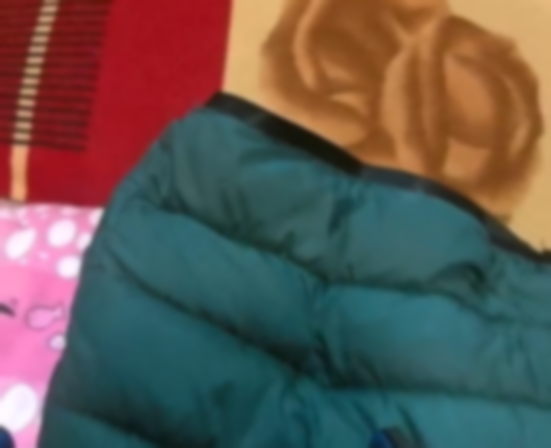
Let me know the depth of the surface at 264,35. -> 11.5 in
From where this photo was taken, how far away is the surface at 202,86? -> 11.6 in
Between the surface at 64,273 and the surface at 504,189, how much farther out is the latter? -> 2.6 in
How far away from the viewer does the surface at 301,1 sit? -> 11.4 in
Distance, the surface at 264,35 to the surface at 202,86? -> 2.1 in
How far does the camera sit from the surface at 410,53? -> 11.5 in
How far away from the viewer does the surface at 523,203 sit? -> 12.1 in
